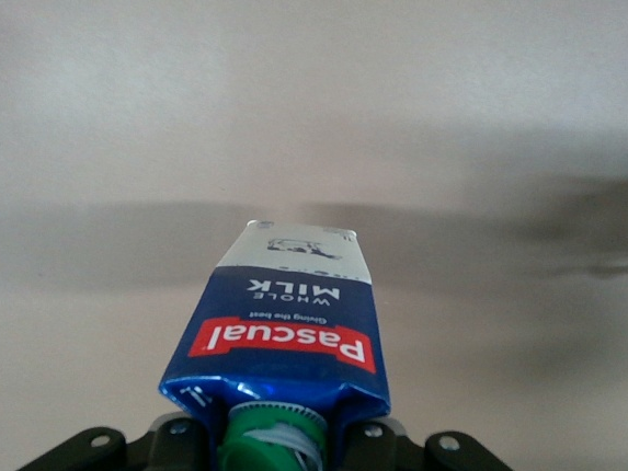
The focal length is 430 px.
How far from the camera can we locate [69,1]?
35.6cm

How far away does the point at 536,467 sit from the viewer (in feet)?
1.730

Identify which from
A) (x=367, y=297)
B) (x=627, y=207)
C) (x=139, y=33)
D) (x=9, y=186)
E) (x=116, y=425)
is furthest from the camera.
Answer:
(x=116, y=425)

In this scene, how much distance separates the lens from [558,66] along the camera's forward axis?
0.392 meters

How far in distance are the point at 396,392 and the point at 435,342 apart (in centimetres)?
7.6

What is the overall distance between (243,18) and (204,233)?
0.197 metres

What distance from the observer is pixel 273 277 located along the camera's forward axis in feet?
0.543

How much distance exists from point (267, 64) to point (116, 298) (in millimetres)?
276

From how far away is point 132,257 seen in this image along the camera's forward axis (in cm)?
42.2

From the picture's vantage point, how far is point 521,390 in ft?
1.612

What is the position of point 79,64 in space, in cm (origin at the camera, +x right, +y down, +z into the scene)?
(-20.4, -14.9, 36.9)

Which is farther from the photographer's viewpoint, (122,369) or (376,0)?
(122,369)

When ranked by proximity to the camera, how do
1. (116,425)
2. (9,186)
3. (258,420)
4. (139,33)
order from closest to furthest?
(258,420) < (139,33) < (9,186) < (116,425)

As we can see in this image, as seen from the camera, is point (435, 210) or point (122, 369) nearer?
point (435, 210)

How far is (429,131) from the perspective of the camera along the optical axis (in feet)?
1.319

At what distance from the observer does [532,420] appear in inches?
19.87

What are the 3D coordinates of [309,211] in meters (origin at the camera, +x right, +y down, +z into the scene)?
(-0.004, -0.023, 0.418)

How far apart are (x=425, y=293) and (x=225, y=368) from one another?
0.367m

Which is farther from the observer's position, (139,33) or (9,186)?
(9,186)

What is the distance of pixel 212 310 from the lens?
0.455ft

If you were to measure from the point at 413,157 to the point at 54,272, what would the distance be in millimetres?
374

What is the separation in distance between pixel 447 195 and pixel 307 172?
0.140 m

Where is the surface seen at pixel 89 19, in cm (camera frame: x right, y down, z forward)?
(-19.0, -18.3, 36.0)
